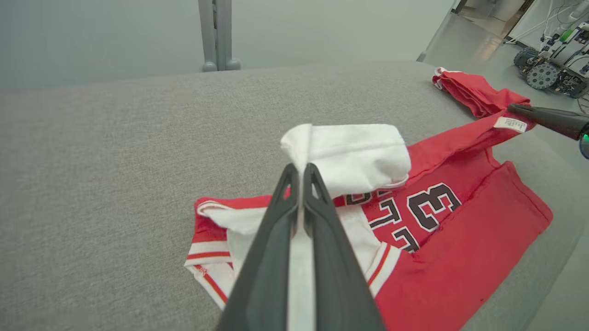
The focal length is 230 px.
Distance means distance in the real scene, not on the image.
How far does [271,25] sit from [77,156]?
0.585 metres

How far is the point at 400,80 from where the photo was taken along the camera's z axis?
0.467 m

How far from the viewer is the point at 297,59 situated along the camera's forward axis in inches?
29.82

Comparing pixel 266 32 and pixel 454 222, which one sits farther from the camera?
pixel 266 32

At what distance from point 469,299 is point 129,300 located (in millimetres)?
279

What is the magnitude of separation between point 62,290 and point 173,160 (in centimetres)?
12.7

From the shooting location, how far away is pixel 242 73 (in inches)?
14.97

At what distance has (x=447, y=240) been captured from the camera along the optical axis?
224 millimetres

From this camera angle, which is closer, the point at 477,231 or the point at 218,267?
the point at 218,267

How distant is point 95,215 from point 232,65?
0.579m

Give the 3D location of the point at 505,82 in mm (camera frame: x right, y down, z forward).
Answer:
(1888, -683, 1936)

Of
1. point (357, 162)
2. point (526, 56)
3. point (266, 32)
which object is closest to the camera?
point (357, 162)

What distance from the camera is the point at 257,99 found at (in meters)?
0.320

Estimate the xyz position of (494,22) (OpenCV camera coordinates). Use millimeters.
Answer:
(3058, -2085, 3266)

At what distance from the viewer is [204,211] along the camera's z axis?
18.2 cm

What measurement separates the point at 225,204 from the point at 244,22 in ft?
1.868

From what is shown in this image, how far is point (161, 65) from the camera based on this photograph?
563 mm

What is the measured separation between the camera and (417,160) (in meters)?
0.240

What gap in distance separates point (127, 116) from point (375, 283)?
0.309 metres

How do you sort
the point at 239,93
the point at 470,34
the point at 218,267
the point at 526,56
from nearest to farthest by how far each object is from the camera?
the point at 218,267, the point at 239,93, the point at 526,56, the point at 470,34

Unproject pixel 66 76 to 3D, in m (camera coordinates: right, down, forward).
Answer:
(-0.512, -0.184, 0.475)

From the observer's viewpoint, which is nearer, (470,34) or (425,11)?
(425,11)

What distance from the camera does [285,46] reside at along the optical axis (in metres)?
0.703
